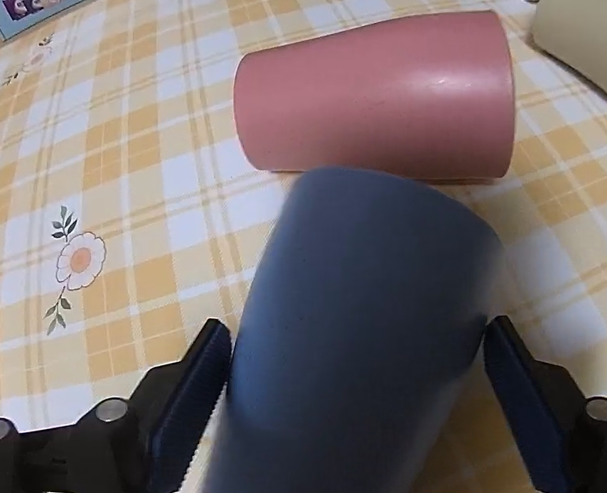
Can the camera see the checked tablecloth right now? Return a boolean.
True
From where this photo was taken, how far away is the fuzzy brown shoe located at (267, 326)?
I can't answer that: there isn't a fuzzy brown shoe in the photo.
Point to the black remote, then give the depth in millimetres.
I can't find the black remote in this picture.
